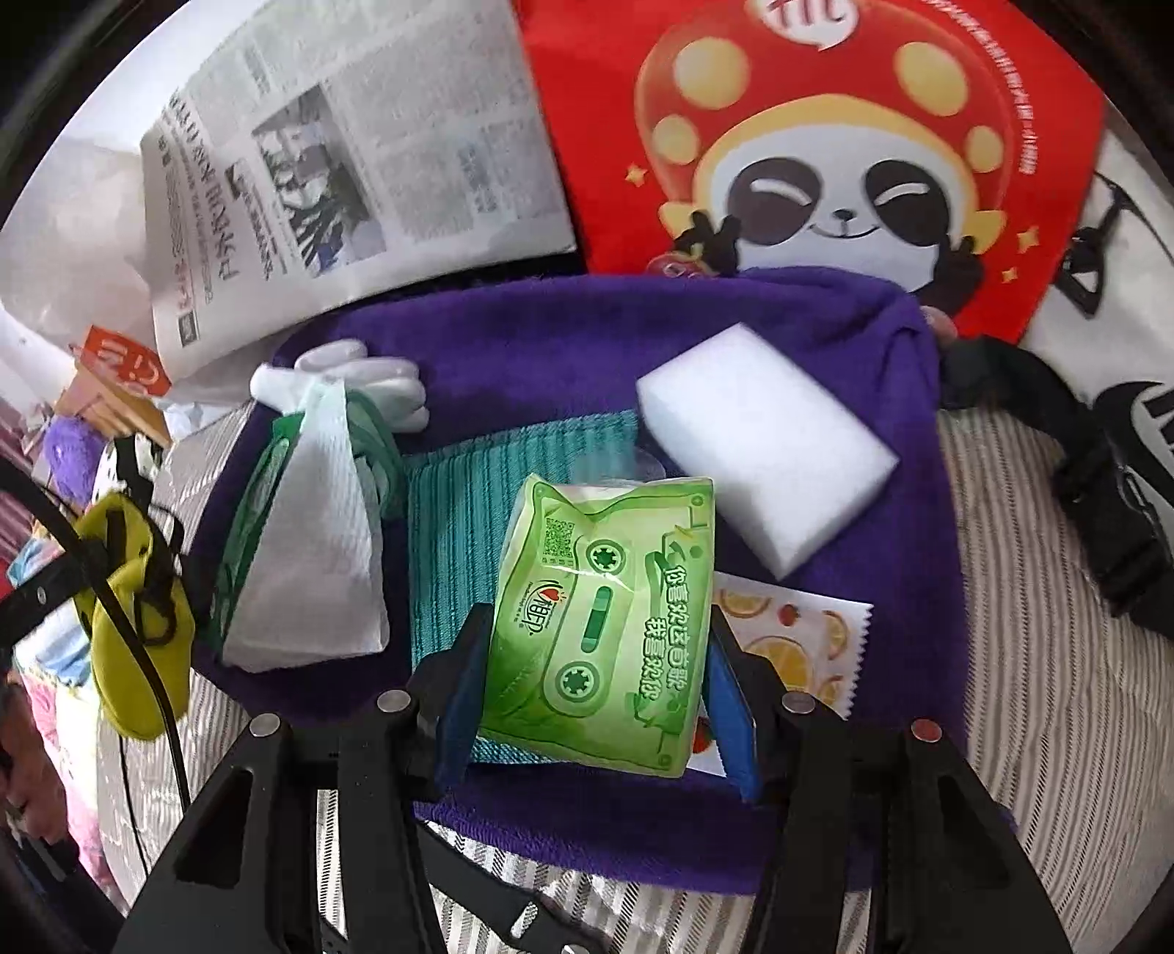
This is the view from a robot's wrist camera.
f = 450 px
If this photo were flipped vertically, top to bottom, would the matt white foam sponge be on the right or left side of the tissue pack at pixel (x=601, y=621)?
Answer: right
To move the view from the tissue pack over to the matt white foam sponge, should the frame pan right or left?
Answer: right
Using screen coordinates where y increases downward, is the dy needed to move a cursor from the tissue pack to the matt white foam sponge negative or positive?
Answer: negative
